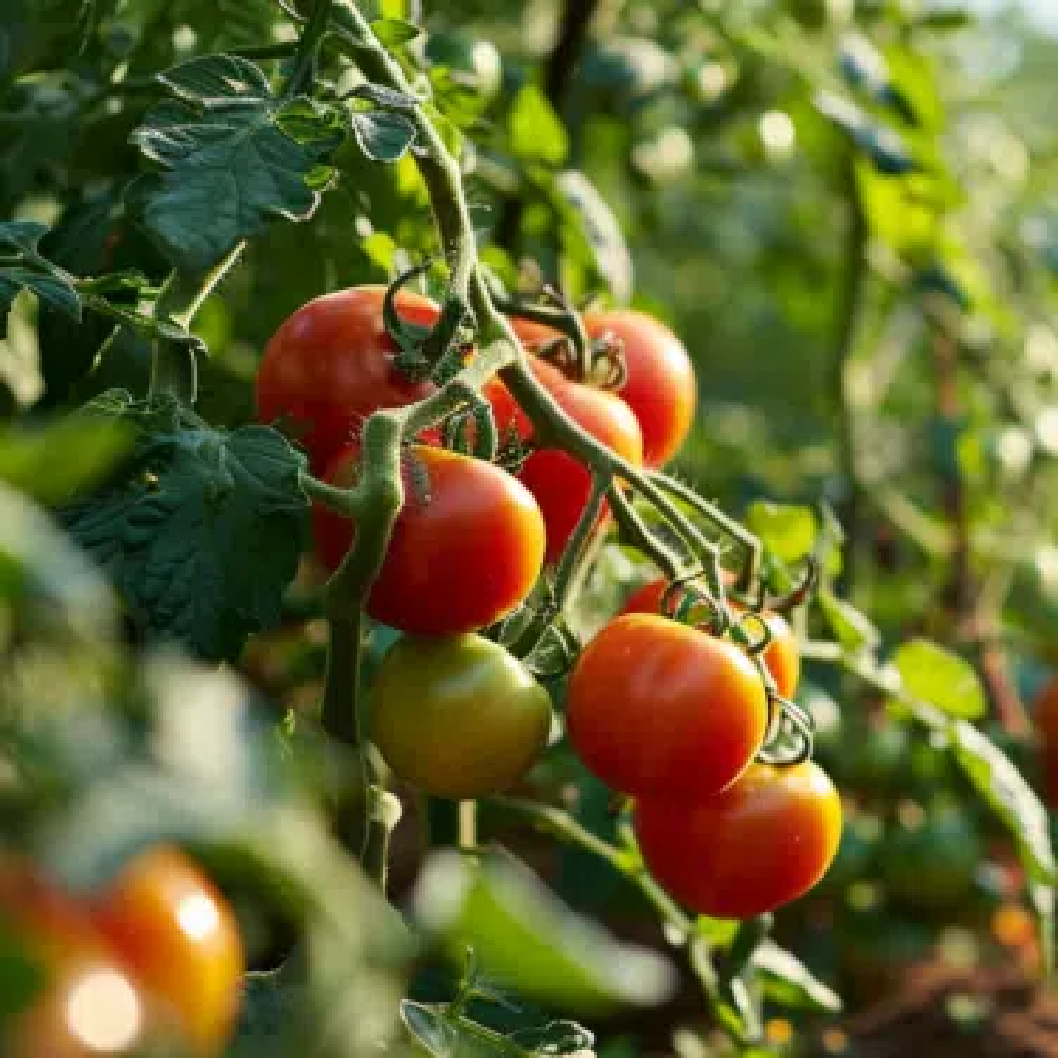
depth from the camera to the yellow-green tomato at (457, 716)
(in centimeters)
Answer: 74.0
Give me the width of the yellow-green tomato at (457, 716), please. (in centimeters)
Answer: 5.4
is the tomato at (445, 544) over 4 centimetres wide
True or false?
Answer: true
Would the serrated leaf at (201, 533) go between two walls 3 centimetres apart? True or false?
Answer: false
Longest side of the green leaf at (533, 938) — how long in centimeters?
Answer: 5.8
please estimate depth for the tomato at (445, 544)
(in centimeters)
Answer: 71.7
